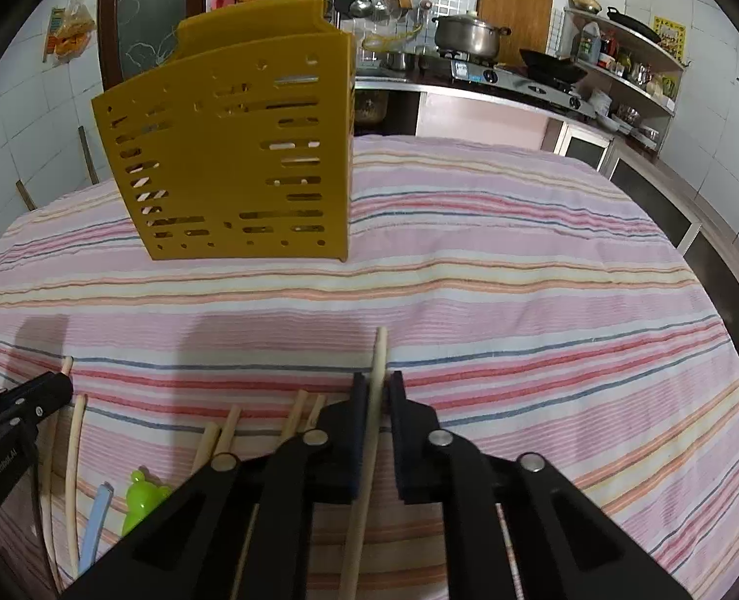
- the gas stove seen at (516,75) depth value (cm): 76
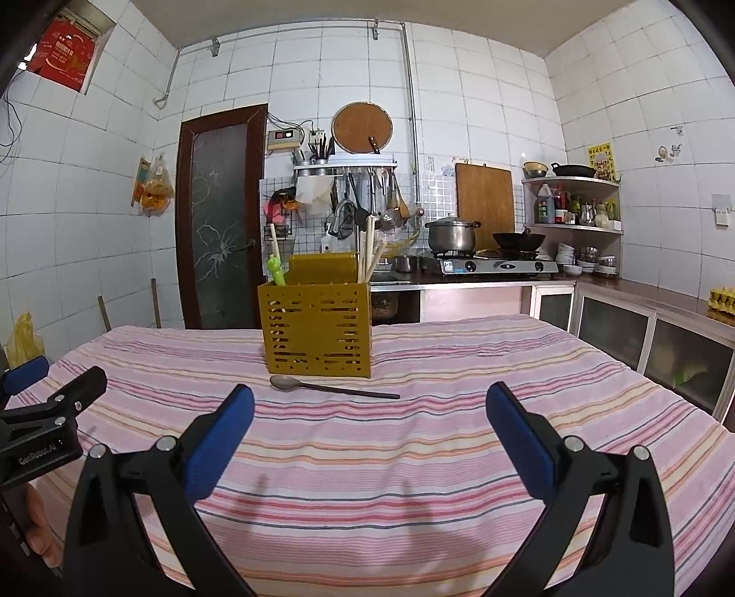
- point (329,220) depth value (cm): 158
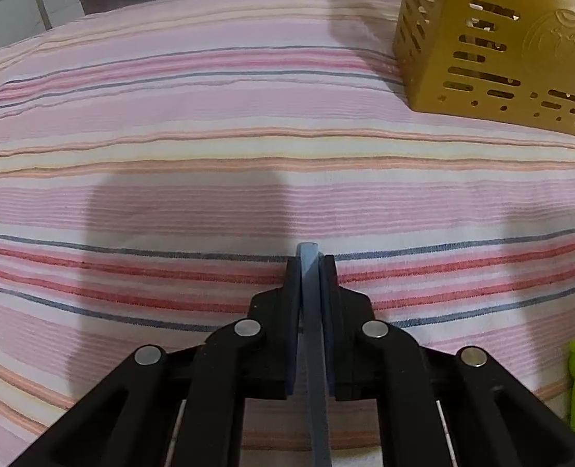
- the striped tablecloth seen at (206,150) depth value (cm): 15
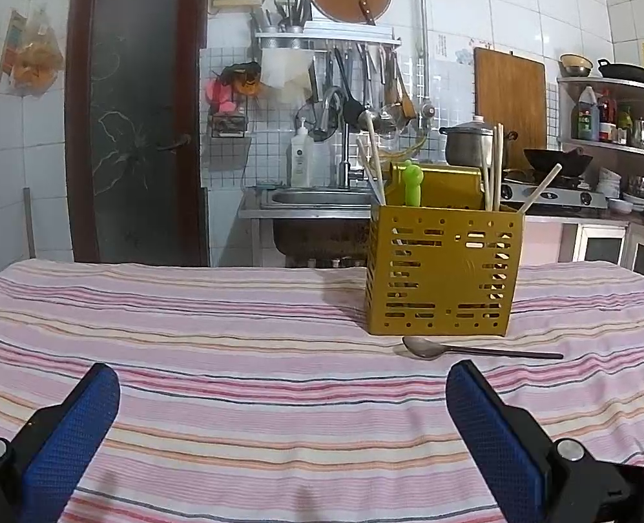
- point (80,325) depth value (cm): 35
